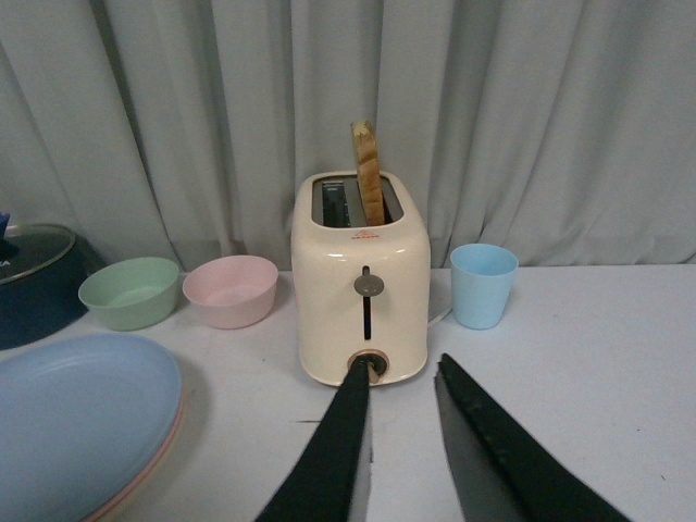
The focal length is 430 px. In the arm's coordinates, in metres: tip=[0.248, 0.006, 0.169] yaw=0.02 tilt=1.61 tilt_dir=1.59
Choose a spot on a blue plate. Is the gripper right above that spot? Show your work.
Blue plate: at (77, 419)
Going straight down, the gripper lands: below the picture
Gap right in the picture ~ -0.272 m
Gap up in the picture ~ 0.212 m
Picture right, in the arm's axes = (cos(yaw), sin(yaw)) = (cos(0.02), sin(0.02)) = (1.000, 0.020)
Picture up, in the arm's axes = (-sin(yaw), cos(yaw)) = (-0.020, 1.000)
Move = gap right * picture right + gap up * picture up = -0.272 * (1.000, 0.020) + 0.212 * (-0.020, 1.000) = (-0.276, 0.207) m
New position = tip + move = (0.248, 0.006) + (-0.276, 0.207) = (-0.028, 0.213) m
Length of the move = sqrt((-0.276)**2 + 0.207**2) = 0.345 m
Lined up (within 0.02 m)? 0.345 >= 0.02, so no
